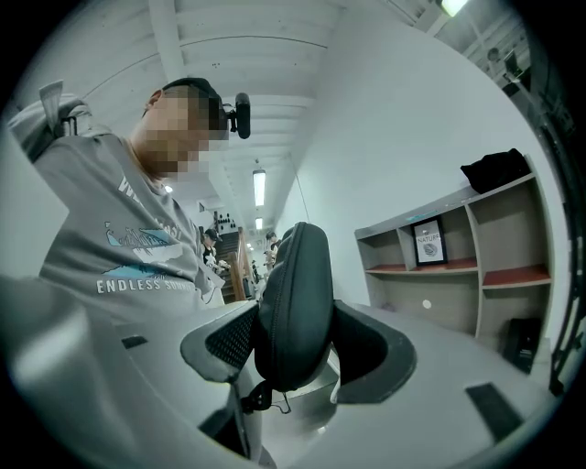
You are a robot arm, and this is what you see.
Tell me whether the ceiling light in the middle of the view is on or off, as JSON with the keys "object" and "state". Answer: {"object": "ceiling light", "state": "on"}
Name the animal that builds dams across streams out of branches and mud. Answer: The beaver
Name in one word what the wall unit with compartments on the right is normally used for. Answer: Storage
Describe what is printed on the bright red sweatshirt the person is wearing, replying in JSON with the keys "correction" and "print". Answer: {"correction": "The sweatshirt is grey, not bright red.", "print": "white lettering including the word ENDLESS, with a blue and white graphic"}
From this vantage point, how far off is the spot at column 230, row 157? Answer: 1.83 metres
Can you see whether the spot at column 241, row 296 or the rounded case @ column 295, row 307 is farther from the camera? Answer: The spot at column 241, row 296
